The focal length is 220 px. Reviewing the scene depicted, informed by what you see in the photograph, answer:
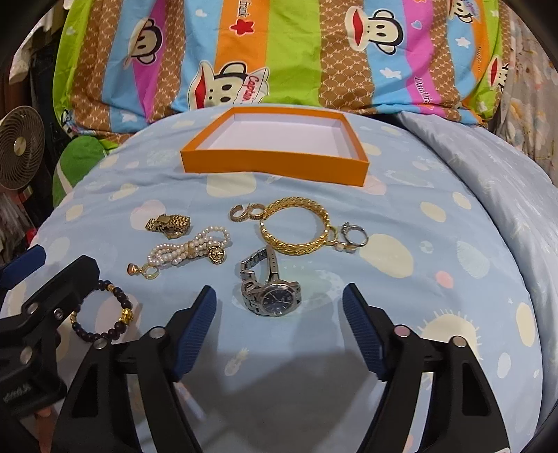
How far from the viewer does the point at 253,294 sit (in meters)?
0.119

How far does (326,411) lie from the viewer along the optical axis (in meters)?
0.086

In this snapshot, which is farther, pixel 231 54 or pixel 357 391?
pixel 231 54

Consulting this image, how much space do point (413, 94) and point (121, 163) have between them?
72.2cm

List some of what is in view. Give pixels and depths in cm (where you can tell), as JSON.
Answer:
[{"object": "grey quilt", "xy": [505, 195]}, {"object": "gold chain bracelet", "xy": [296, 227]}, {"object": "silver watch", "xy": [271, 296], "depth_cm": 12.0}, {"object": "pearl bracelet", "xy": [190, 251]}, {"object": "empty orange tray", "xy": [275, 164], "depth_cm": 21.4}]

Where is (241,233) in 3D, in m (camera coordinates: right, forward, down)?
(-0.031, 0.172, -0.001)

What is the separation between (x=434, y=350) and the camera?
0.203 feet

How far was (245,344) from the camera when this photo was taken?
11.3 cm

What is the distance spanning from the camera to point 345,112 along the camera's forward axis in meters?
0.456

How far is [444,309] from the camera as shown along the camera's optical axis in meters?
0.121

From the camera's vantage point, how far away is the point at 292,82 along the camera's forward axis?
0.448 m

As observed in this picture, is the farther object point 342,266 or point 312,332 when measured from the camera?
point 342,266

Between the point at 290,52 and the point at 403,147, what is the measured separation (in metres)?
0.384

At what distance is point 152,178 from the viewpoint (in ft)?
0.767

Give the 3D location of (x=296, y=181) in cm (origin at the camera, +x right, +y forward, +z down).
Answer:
(1.6, 21.6, -5.5)

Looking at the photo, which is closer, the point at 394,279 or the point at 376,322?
the point at 376,322

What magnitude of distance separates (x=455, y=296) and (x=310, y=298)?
12.4cm
